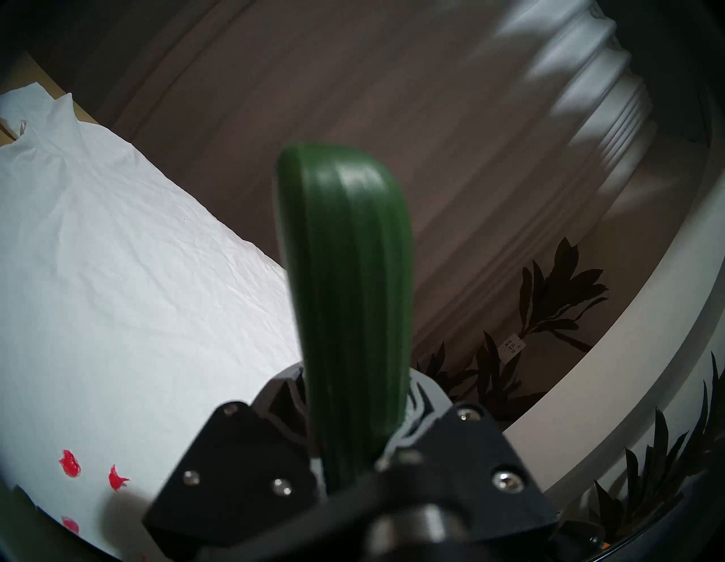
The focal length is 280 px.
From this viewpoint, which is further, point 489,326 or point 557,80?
point 489,326

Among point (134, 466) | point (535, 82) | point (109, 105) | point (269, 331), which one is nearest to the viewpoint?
point (134, 466)

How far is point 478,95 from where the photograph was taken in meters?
0.99

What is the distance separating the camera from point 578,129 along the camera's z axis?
1153 mm

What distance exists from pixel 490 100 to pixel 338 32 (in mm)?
644

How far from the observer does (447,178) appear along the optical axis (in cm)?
108.9

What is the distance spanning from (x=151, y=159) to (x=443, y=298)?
51.03 inches

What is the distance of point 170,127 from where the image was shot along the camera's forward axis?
783 mm

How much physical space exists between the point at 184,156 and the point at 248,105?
27.0cm

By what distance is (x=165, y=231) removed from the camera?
28.7 centimetres

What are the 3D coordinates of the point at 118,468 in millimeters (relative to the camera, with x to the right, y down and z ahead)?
(-112, 89, 99)

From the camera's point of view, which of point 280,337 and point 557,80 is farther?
point 557,80

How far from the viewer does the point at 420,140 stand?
3.324 feet

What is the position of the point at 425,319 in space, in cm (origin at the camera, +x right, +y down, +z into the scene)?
(33.1, 19.7, 133.8)

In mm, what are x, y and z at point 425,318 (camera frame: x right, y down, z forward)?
(328, 191, 1334)

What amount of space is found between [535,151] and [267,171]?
1148 millimetres

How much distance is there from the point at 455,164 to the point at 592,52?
1.06m

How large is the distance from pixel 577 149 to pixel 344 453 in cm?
171.3

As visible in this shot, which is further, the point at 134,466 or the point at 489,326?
the point at 489,326

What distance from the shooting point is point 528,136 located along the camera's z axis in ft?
3.61

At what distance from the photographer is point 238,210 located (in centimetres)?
94.8

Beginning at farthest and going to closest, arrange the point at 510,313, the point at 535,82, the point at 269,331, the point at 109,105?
the point at 510,313 > the point at 535,82 > the point at 109,105 > the point at 269,331

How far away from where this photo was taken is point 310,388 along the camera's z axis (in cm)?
6.9
